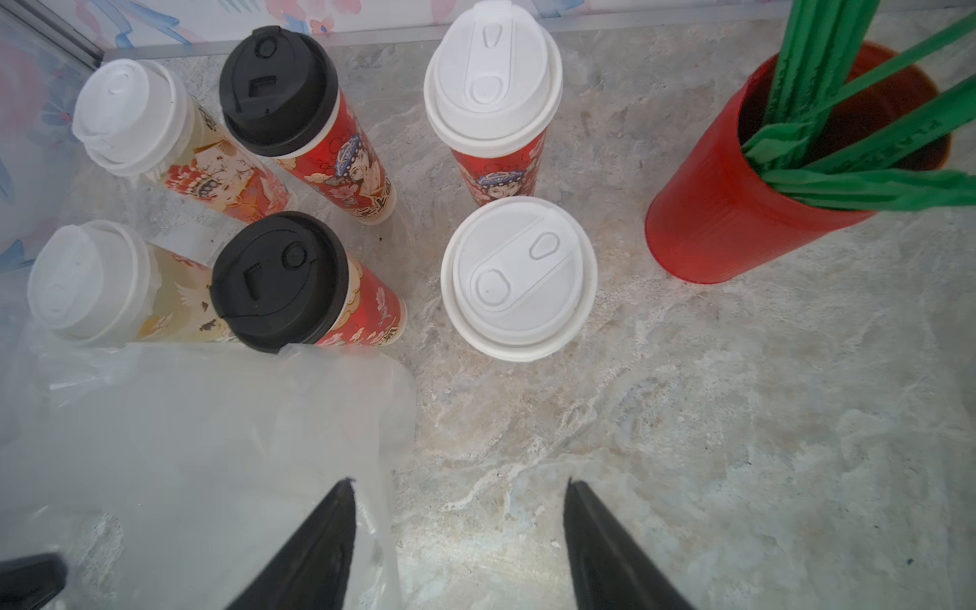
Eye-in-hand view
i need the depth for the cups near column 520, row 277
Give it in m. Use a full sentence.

The cups near column 520, row 277 has a depth from the camera of 0.19 m.

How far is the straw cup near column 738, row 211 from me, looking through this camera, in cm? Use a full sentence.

The distance between the lens and the straw cup near column 738, row 211 is 22 cm.

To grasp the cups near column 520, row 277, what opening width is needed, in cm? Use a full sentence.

The breadth of the cups near column 520, row 277 is about 9 cm.

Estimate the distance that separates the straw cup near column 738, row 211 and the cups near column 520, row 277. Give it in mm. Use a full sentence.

The straw cup near column 738, row 211 and the cups near column 520, row 277 sit about 159 mm from each other.

